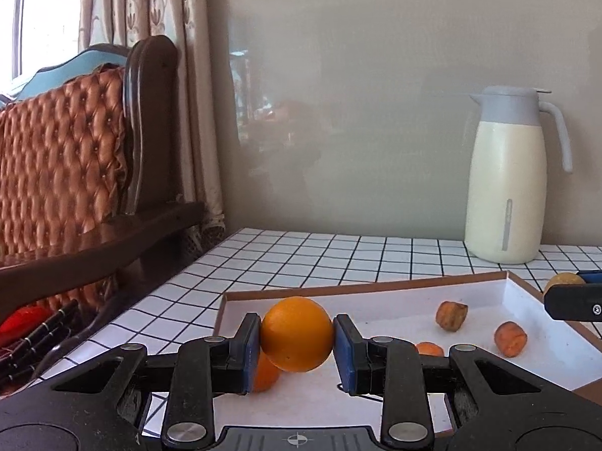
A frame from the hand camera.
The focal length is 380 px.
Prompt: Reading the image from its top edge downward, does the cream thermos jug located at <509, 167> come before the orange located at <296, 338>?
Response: yes

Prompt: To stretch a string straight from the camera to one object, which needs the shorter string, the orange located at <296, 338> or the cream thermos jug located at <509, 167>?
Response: the orange

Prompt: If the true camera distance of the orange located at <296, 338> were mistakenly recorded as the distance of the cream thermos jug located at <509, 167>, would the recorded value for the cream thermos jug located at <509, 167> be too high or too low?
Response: too low

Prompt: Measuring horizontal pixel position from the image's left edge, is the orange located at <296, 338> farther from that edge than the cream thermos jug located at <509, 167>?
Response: no

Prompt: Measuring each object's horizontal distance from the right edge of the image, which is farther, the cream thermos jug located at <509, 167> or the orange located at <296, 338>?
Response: the orange

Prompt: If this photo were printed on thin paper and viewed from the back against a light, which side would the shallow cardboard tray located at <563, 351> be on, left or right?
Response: left

